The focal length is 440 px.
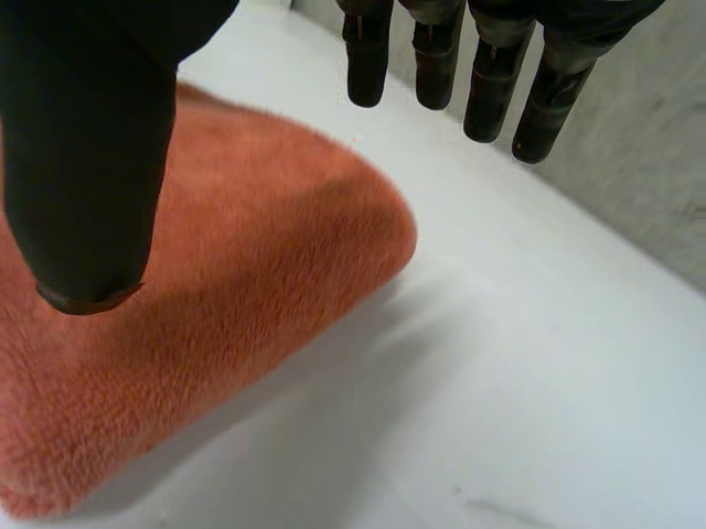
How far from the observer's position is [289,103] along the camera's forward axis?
0.444 meters

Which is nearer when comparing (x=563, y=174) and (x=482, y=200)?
(x=482, y=200)

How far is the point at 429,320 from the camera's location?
0.878 feet

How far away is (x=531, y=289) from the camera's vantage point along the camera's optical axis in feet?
1.141

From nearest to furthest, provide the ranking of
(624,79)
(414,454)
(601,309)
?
(414,454) → (601,309) → (624,79)

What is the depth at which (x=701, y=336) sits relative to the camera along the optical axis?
424mm

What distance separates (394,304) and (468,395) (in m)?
0.067

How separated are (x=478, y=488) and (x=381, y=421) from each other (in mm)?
52

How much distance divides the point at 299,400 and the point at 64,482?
89mm

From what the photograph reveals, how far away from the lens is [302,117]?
427mm

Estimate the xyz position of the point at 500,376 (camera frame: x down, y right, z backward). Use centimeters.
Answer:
(6.8, 8.9, -25.4)

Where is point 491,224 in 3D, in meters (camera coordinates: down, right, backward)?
(-0.035, 0.136, -0.416)

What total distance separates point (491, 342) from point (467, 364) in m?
0.034

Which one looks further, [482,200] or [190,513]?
[482,200]

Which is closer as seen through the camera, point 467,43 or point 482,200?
point 482,200

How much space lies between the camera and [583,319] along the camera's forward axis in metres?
0.348

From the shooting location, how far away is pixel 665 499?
231 mm

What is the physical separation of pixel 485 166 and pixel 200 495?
50.9 centimetres

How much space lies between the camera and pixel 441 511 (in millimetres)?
177

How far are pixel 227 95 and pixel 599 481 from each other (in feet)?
1.308

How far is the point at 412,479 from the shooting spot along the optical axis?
18.3cm

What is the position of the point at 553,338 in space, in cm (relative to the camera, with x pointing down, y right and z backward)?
(5.5, 14.4, -30.6)

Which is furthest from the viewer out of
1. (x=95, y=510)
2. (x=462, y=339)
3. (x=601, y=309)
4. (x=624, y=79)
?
(x=624, y=79)
